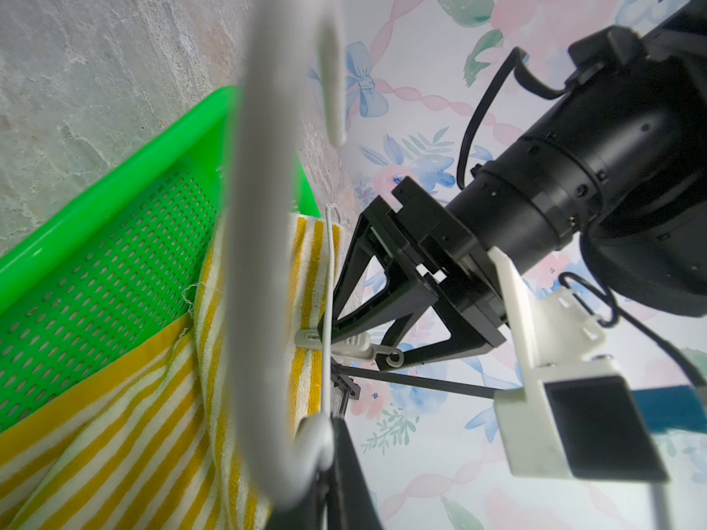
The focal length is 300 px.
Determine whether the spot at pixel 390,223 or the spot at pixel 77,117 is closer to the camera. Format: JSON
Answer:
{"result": "spot at pixel 390,223"}
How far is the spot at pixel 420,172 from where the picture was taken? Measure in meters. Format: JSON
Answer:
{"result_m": 0.747}
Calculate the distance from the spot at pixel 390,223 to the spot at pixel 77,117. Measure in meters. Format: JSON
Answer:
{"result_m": 0.240}
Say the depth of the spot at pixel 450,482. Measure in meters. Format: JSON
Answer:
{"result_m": 0.584}
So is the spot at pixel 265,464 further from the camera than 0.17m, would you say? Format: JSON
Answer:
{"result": false}
